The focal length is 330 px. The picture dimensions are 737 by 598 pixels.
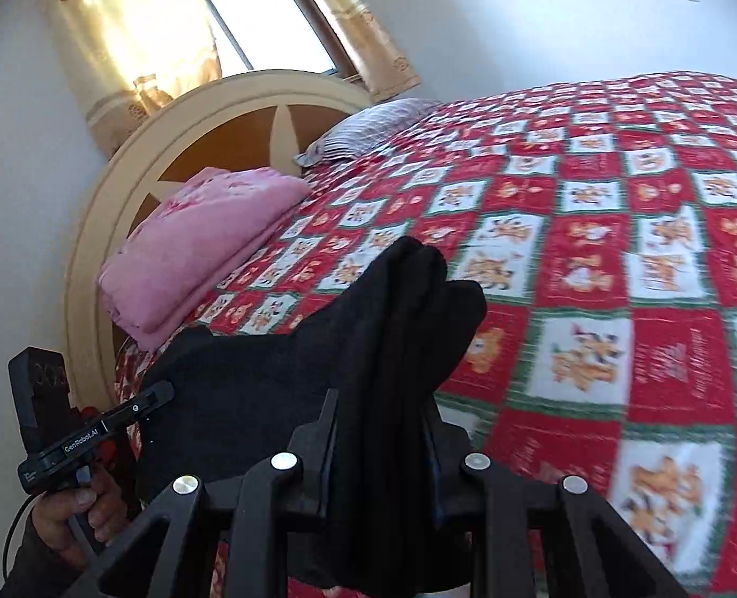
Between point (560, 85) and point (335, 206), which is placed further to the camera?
point (560, 85)

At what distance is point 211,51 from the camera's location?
3.020 ft

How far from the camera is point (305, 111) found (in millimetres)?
1251

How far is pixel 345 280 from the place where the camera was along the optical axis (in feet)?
1.386

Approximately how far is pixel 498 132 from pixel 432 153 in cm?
16.1

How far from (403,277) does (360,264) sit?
0.961 feet

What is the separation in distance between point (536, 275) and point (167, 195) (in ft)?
3.571

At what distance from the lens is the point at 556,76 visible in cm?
143.2

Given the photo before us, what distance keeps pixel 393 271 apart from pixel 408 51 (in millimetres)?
2392

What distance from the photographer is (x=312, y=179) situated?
1074 millimetres

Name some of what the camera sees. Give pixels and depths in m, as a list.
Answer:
- headboard (223,121): 1.003 m

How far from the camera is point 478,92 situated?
1810 millimetres

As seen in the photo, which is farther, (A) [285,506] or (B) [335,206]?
(B) [335,206]

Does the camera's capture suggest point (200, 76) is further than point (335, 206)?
Yes

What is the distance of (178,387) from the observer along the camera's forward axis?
0.235m

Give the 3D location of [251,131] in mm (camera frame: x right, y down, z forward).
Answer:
(-451, -647, 1096)

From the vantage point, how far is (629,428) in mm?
138

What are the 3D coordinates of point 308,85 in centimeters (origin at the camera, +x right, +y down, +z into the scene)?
(-27.4, -96.2, 123.7)
